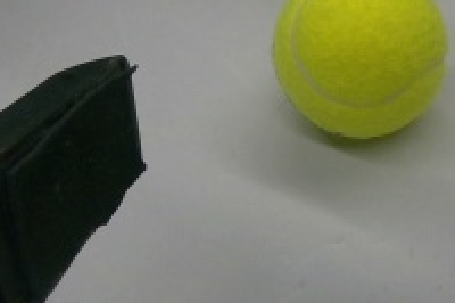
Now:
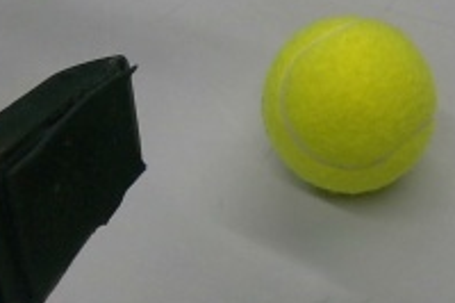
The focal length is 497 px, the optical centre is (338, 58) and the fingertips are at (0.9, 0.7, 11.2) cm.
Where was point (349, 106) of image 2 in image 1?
[360, 40]
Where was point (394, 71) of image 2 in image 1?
[405, 7]
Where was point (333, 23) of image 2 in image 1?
out of view
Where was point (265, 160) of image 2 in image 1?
[276, 114]
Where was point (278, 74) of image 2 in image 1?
[289, 15]
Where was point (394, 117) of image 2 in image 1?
[406, 52]
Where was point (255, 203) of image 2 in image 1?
[267, 152]
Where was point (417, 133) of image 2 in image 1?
[429, 70]
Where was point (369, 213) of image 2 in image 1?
[381, 158]
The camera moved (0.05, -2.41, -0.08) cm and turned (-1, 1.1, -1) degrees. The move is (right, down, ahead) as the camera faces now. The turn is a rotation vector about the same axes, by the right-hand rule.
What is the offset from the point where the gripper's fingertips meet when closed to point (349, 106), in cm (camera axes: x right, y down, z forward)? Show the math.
Match in image 1: (360, 40)
Lens distortion: small
Without the rotation = (360, 40) rotated by (1, -1.1, 1) degrees = (351, 32)
Shift in y = 32 - 106 = -74 px
Pixels from centre = 32 - 58 = -26 px
Depth = (focal length * move down - pixels from centre * move ahead) / shift = (497 * (-2.41) - (-26) * (-0.08)) / (-74) = (-1197.77 - 2.08) / (-74) = -1199.85 / (-74) = 16.2 cm
Right of the camera = (x - centre x) * depth / focal length = (349 - 338) * 16.2 / 497 = 0.4 cm
Down from the camera = (y - centre y) * depth / focal length = (106 - 58) * 16.2 / 497 = 1.6 cm
From the fingertips = (right, down, depth) - fingertips = (0.4, 1.6, 16.2) - (0.9, 0.7, 11.2) = (-0.5, 0.9, 5.0) cm
Would closing now pinch that exact spot? no
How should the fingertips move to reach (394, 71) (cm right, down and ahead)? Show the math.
Match in image 1: (405, 7)
Lens distortion: small
Without the rotation = (405, 7) rotated by (1, -1.1, 1) degrees = (396, -1)
Shift in y = -1 - 71 = -72 px
Pixels from centre = -1 - 58 = -59 px
Depth = (focal length * move down - pixels from centre * move ahead) / shift = (497 * (-2.41) - (-59) * (-0.08)) / (-72) = (-1197.77 - 4.72) / (-72) = -1202.49 / (-72) = 16.7 cm
Right of the camera = (x - centre x) * depth / focal length = (394 - 338) * 16.7 / 497 = 1.9 cm
Down from the camera = (y - centre y) * depth / focal length = (71 - 58) * 16.7 / 497 = 0.4 cm
From the fingertips = (right, down, depth) - fingertips = (1.9, 0.4, 16.7) - (0.9, 0.7, 11.2) = (1.0, -0.3, 5.5) cm
Would closing now pinch that exact spot? no
